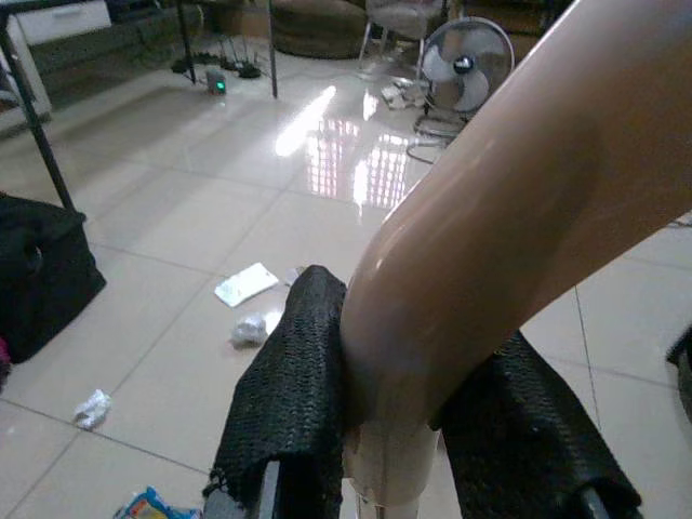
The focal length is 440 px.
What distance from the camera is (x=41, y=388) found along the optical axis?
3.082 feet

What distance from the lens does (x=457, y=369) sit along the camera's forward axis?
0.064 metres

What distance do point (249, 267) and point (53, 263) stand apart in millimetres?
465

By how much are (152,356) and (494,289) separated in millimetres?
1081

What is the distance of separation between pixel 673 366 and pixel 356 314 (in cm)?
124.4

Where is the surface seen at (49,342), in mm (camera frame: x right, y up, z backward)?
(-697, -199, -1029)

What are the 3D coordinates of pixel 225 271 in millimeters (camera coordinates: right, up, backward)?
(-339, -42, -1232)

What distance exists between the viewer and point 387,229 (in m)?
0.063

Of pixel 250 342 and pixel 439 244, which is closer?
pixel 439 244

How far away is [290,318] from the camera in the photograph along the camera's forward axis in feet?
0.230

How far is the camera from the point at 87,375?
964 millimetres

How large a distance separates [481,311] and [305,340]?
2.5 centimetres

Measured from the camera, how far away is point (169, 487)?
2.628ft

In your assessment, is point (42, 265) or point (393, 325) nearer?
point (393, 325)

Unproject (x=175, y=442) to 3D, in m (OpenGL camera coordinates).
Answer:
(-0.335, -0.364, -0.861)

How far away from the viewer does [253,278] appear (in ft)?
3.973

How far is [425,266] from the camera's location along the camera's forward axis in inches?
2.25

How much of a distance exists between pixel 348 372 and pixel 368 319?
11mm

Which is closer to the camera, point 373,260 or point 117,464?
point 373,260

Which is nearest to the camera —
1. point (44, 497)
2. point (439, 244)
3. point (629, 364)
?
point (439, 244)

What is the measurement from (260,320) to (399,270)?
1.020 m

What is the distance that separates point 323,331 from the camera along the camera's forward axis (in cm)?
6.7

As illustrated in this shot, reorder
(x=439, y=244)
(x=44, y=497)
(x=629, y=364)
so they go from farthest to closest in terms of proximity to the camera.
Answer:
1. (x=629, y=364)
2. (x=44, y=497)
3. (x=439, y=244)
